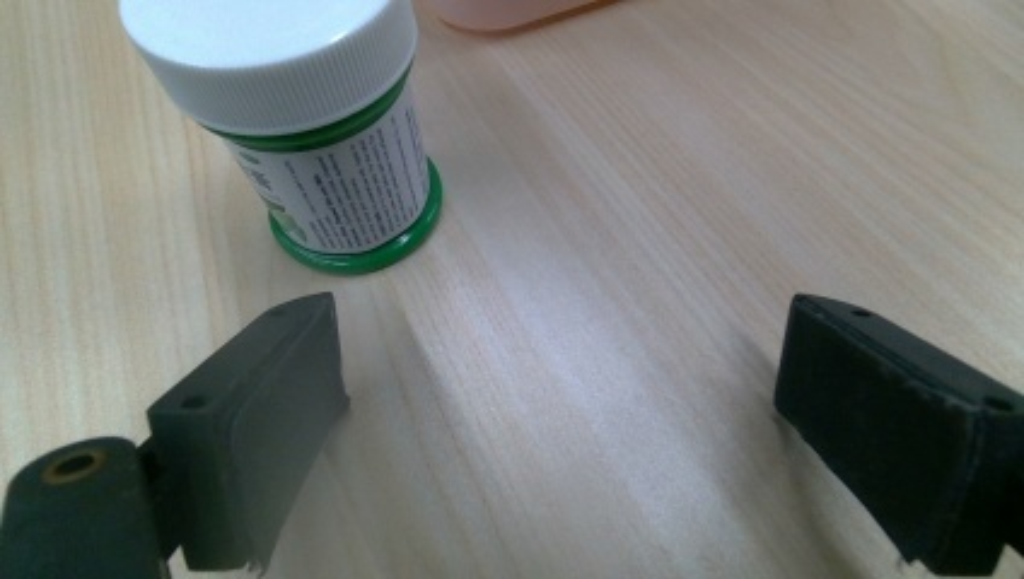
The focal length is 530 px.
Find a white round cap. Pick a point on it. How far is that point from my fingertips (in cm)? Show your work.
Where the fingertips would meet: pixel (552, 319), depth: about 11.2 cm
White round cap: pixel (269, 66), depth: about 6.7 cm
Forward = object depth - fingertip depth = 6.7 - 11.2 = -4.5 cm
Right of the fingertips: about -4.0 cm
Down from the fingertips: about -3.5 cm
Distance = sqrt(forward^2 + right^2 + down^2) = sqrt((-4.5)^2 + (-4.0)^2 + (-3.5)^2) = 7.0 cm
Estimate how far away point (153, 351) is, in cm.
10.9
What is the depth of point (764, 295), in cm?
11.2
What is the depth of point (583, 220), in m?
0.12
